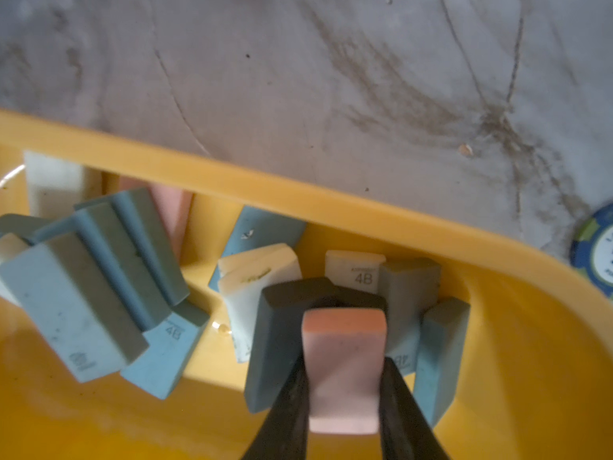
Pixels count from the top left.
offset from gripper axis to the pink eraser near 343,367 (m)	left: 0.001, up: 0.013
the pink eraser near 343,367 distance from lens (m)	0.083
